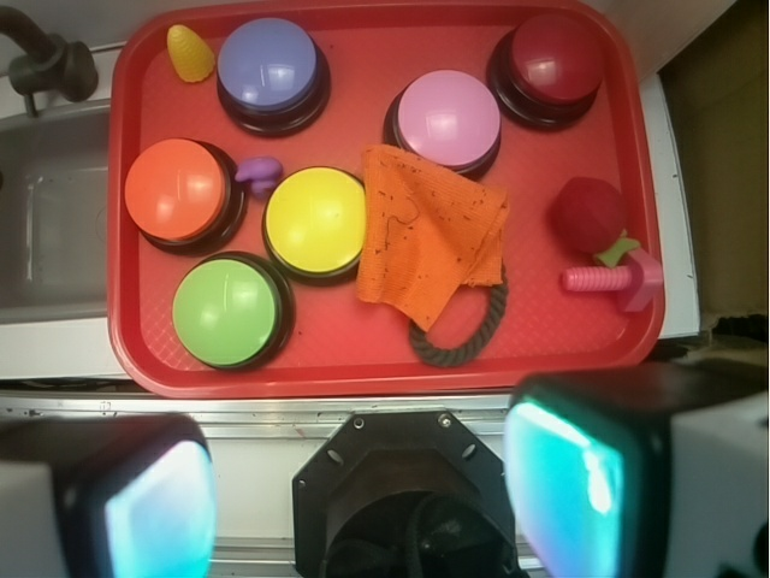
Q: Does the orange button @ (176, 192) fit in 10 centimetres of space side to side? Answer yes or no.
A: Yes.
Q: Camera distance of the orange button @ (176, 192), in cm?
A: 26.4 centimetres.
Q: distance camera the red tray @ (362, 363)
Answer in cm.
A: 29.0 centimetres.
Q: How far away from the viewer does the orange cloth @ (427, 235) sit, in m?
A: 0.268 metres.
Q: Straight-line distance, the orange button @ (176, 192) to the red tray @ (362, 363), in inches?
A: 6.9 inches.
